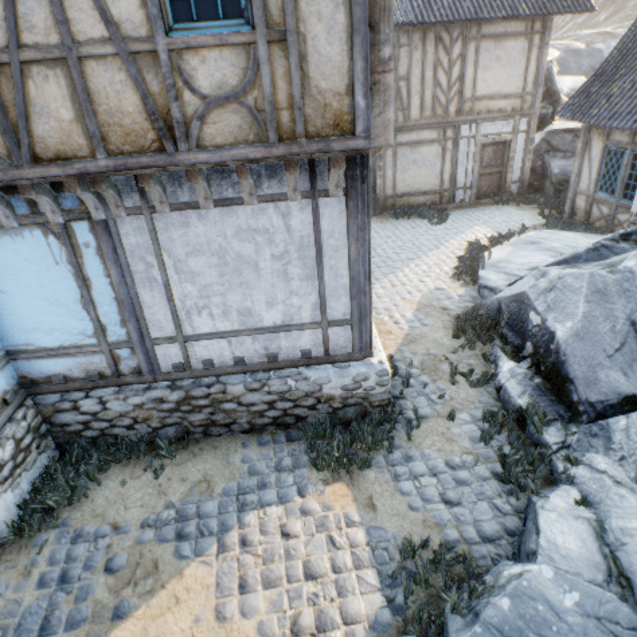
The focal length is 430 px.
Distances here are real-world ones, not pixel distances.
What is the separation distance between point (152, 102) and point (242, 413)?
13.8 feet

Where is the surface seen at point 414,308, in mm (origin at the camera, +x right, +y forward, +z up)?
(2132, 9536, 234)

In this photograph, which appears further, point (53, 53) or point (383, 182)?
point (383, 182)

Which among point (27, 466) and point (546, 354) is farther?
point (546, 354)

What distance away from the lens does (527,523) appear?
4866mm

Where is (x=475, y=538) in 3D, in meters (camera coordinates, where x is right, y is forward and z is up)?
(1.76, 4.90, -2.46)

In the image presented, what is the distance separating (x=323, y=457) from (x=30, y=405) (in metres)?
4.12

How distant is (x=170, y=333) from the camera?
5875 mm

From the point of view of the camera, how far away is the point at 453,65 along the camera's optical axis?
13.6 m

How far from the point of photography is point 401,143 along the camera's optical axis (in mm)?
14536

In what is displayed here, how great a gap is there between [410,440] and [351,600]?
2.32 meters

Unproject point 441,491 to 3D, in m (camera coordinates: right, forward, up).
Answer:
(1.54, 5.45, -2.16)

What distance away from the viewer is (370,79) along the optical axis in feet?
13.5

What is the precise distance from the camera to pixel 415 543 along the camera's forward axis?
4891 millimetres

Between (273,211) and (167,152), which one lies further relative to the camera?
(273,211)

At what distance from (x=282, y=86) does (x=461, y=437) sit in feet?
16.6

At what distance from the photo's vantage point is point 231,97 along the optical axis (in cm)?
401

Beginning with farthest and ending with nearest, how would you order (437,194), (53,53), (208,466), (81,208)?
(437,194) > (208,466) > (81,208) > (53,53)

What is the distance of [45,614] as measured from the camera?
4531 mm

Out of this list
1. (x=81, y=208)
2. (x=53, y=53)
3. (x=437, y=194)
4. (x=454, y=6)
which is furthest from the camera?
(x=437, y=194)

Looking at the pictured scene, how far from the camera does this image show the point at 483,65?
45.2 ft

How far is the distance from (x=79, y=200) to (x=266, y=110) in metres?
2.50

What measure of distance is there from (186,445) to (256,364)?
161 centimetres
